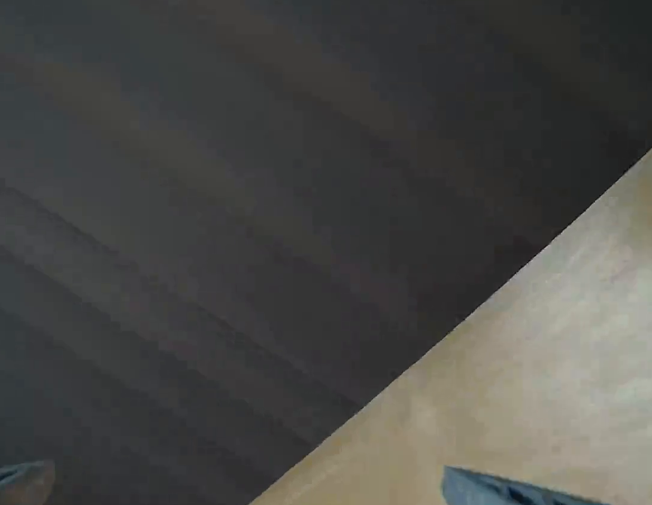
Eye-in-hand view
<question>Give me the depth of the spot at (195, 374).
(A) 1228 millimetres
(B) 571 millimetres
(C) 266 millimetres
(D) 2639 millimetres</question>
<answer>A</answer>
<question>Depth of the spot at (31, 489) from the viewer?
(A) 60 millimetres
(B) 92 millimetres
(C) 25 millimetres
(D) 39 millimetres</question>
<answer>B</answer>
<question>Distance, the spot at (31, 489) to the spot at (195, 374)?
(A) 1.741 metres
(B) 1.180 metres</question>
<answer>B</answer>
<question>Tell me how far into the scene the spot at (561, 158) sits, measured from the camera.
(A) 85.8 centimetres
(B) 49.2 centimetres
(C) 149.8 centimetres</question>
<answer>A</answer>
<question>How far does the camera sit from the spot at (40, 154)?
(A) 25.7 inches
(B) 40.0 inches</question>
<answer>B</answer>
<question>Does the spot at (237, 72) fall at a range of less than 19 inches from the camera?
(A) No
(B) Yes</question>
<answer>A</answer>
